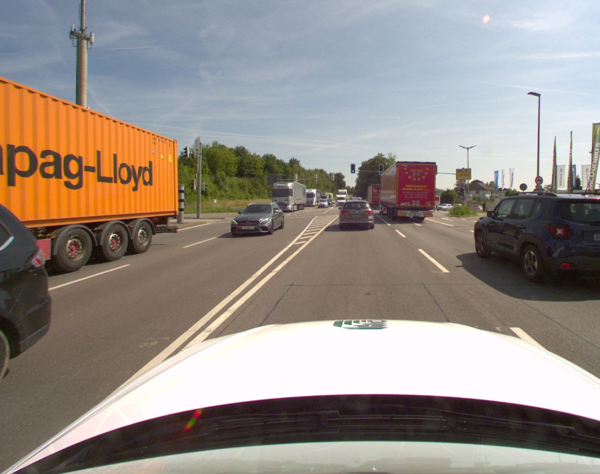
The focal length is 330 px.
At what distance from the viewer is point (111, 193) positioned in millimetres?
10072

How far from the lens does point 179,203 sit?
13972 millimetres

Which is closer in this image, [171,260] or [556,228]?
[556,228]

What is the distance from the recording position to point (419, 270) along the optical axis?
262 inches

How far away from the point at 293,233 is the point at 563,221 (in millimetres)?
11527

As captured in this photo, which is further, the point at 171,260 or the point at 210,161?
the point at 210,161

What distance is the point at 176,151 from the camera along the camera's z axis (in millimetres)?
13642

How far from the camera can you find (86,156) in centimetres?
912

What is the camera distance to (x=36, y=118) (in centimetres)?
767

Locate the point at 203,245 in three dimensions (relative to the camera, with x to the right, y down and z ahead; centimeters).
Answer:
(-342, 25, 1302)

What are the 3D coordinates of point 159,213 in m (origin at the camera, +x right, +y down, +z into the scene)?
(-4.85, -0.89, 12.72)

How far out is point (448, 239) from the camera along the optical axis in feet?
38.3

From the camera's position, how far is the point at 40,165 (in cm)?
784

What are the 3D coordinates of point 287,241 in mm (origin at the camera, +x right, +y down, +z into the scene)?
(-389, 129, 12676)

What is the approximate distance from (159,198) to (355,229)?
8.68m

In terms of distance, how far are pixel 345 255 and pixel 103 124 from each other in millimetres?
7418

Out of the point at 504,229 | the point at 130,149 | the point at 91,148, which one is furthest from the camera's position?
the point at 130,149

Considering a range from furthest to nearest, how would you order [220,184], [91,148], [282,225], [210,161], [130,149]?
[210,161]
[220,184]
[282,225]
[130,149]
[91,148]

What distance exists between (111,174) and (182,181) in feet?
13.5

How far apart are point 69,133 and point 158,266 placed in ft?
12.2

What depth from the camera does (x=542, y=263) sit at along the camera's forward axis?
16.7 feet

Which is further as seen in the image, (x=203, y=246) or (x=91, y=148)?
(x=203, y=246)

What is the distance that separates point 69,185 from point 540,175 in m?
23.7
